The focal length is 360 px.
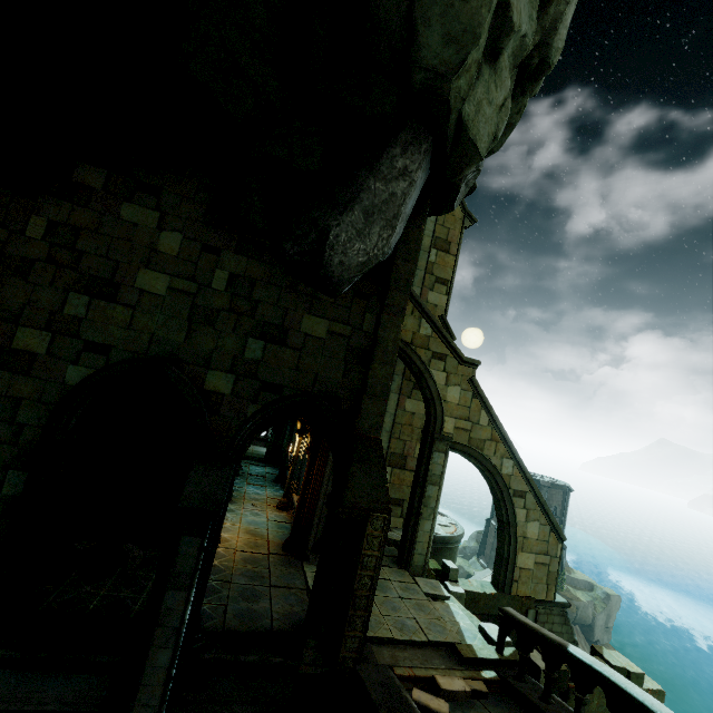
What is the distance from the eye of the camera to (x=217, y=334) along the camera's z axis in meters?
7.13

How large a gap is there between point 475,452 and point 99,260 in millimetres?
12191

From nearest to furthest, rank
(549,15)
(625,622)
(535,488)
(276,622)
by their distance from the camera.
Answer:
(276,622) → (549,15) → (535,488) → (625,622)

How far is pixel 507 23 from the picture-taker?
23.7ft

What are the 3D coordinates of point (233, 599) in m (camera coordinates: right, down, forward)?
(-2.88, 5.70, 8.34)

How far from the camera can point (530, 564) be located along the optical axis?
42.9ft

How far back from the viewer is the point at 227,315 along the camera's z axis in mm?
7203

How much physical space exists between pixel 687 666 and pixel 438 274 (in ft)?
240

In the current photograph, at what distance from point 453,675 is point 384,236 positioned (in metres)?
9.34

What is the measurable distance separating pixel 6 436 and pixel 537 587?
16.1m

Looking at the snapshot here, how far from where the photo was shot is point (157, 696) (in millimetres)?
6129

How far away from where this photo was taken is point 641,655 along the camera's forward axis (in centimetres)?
5050

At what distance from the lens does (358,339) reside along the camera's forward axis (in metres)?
7.87

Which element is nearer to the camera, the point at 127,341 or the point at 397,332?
the point at 127,341

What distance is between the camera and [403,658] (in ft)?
25.4

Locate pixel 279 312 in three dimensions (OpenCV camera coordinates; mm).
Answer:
(-1622, -922, 7469)

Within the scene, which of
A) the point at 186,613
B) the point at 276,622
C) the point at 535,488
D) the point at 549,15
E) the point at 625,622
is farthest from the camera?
the point at 625,622

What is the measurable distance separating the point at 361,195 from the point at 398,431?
11.8 m

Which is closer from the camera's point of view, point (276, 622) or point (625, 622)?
point (276, 622)

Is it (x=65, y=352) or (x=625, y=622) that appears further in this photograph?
(x=625, y=622)

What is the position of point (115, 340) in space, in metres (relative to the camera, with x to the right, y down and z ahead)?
(-4.51, -0.30, 6.67)

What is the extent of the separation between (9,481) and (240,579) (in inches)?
221

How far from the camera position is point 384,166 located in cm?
702
